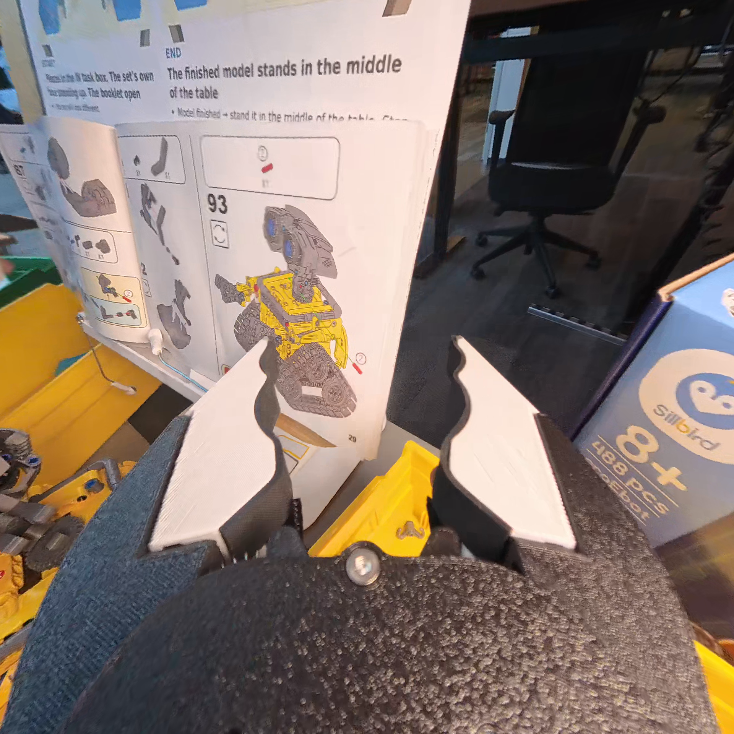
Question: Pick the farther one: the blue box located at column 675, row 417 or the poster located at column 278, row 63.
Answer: the blue box

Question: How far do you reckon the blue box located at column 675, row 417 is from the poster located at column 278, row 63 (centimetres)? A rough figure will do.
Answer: approximately 20 centimetres

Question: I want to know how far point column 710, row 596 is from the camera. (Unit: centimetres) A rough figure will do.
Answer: approximately 14 centimetres

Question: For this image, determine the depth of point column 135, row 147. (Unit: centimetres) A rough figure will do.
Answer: approximately 16 centimetres

